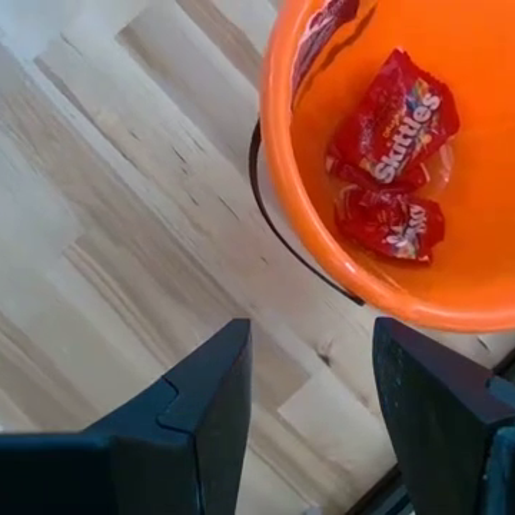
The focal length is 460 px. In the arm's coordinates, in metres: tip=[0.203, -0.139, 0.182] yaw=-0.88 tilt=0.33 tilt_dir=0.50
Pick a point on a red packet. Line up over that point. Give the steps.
Red packet: pixel (404, 122)
Where the gripper would land: (273, 275)
Gap right in the picture ≈ 0.078 m
Gap up in the picture ≈ 0.094 m
Picture right, in the arm's axes = (cos(yaw), sin(yaw)) = (cos(-0.88), sin(-0.88)) = (0.637, -0.771)
Picture up, in the arm's axes = (-sin(yaw), cos(yaw)) = (0.771, 0.637)
Move = gap right × picture right + gap up × picture up = 0.078 × (0.637, -0.771) + 0.094 × (0.771, 0.637) = (0.122, 0.000) m
Goal = tip + move = (0.203, -0.139) + (0.122, 0.000) = (0.325, -0.139) m
Distance to move = √(0.122² + 0.000²) = 0.122 m
Lined up already (within 0.02 m)? 0.122 ≥ 0.02, so no
